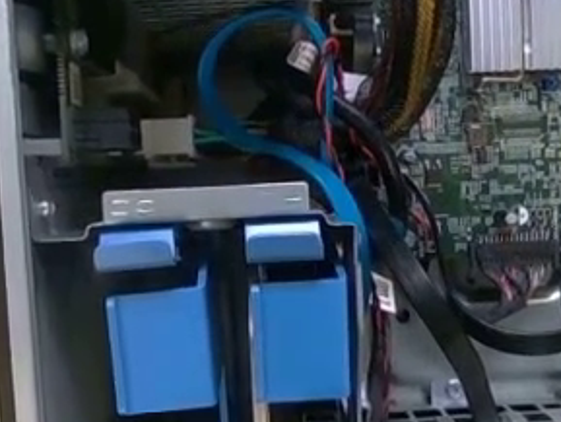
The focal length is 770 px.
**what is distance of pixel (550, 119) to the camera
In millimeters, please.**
Estimated at 299 mm.

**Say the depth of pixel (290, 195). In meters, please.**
That's 0.164 m.

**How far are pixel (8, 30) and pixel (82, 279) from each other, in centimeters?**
The distance is about 5.9 cm.

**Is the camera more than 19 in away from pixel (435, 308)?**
no

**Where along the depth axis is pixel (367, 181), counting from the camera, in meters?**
It's about 0.227 m away.

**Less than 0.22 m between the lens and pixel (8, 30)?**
yes

